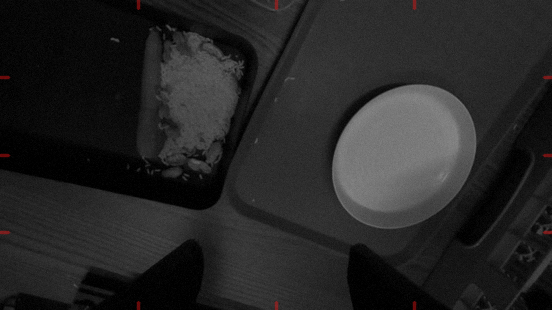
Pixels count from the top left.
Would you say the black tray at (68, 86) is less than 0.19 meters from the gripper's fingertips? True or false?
False.
